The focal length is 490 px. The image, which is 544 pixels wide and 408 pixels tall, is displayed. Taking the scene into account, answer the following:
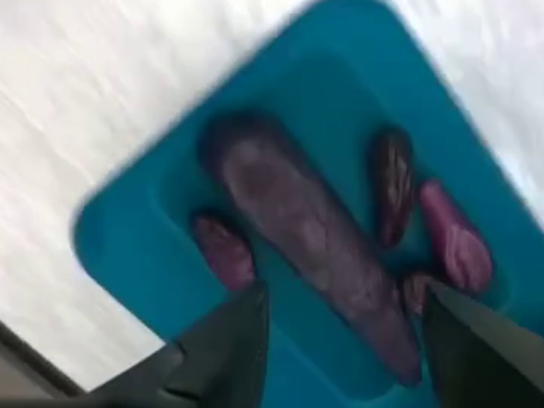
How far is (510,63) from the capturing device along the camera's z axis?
21.6cm

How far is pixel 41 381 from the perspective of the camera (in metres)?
0.25

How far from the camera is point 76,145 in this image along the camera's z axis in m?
0.22

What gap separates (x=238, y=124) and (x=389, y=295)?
98mm

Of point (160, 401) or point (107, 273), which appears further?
point (107, 273)

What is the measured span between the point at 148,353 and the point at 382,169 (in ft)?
0.49

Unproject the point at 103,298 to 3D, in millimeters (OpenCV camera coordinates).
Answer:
(-81, 46, 240)

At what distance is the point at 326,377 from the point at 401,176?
0.11 meters

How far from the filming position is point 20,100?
216mm

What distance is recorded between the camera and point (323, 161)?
7.68 inches

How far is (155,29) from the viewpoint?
0.21 m

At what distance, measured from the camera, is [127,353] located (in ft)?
0.82

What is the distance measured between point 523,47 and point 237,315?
7.81 inches

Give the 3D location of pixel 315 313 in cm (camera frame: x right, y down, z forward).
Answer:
(2.1, 5.2, 22.8)

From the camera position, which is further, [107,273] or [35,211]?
[35,211]

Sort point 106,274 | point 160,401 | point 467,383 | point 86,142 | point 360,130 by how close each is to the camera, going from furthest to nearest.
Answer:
1. point 86,142
2. point 360,130
3. point 106,274
4. point 467,383
5. point 160,401

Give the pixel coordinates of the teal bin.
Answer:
(137, 213)

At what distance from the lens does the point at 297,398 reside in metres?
0.22
